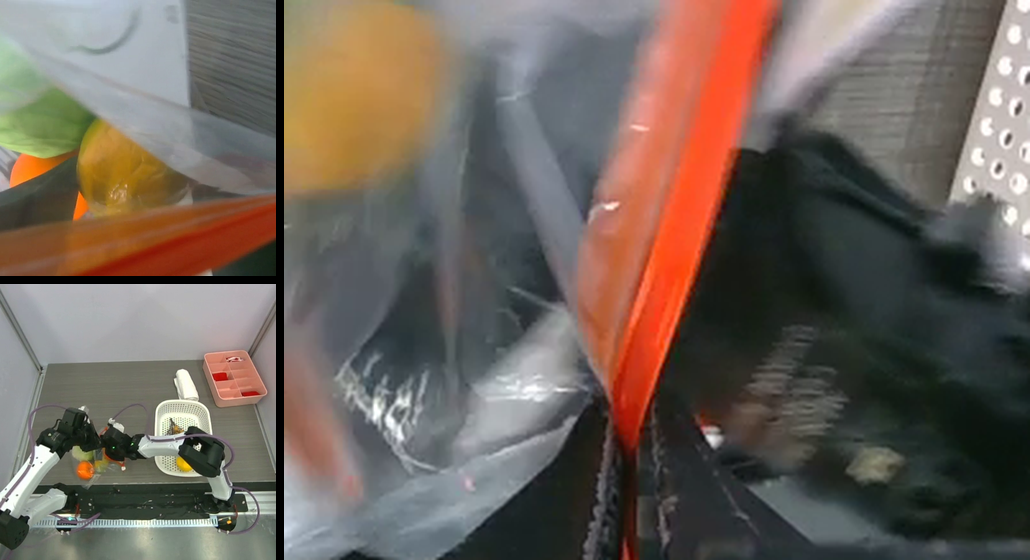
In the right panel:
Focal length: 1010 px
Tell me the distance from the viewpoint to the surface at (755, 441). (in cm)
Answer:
17.4 centimeters.
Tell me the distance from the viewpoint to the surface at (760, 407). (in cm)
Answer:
17.1 centimeters.
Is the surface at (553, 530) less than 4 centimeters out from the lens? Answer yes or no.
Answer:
No.
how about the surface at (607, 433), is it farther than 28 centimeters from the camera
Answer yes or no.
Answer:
No.
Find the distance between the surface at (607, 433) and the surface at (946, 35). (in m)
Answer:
0.277 meters.
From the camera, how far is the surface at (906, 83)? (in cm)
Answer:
35.5 centimeters.
